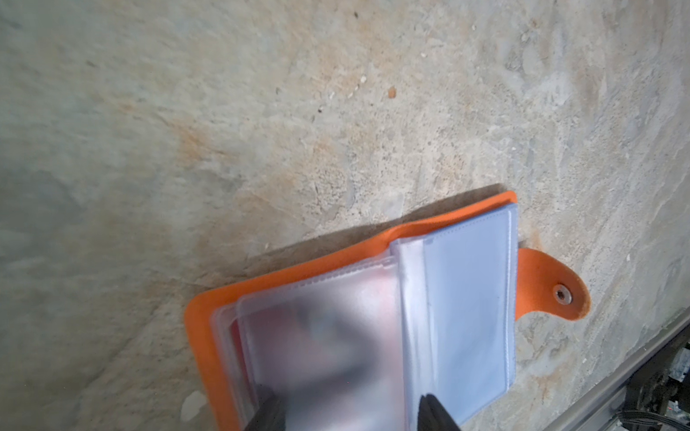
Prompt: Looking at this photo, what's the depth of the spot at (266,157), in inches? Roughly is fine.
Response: ~4 in

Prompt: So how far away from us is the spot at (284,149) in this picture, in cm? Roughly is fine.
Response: ~10 cm

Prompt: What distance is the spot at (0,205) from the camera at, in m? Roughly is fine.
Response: ~0.07 m

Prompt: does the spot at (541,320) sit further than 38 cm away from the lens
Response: No

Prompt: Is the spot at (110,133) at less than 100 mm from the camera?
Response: Yes

